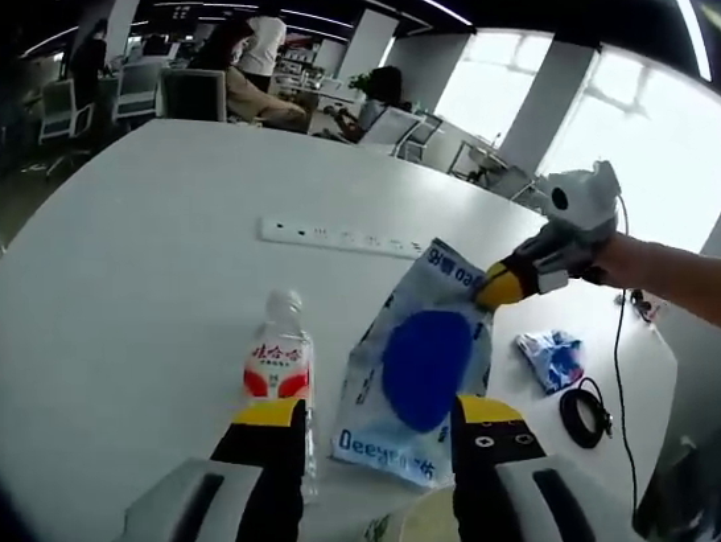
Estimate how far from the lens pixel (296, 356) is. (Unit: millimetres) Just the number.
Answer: 184
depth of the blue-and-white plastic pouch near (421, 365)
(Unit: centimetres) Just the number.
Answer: 22.9
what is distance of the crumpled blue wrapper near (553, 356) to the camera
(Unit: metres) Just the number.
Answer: 0.334
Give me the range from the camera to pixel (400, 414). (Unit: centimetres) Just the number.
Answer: 20.9
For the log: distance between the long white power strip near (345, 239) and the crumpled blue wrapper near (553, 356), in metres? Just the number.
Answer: 0.371
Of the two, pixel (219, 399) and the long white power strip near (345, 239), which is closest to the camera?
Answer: pixel (219, 399)
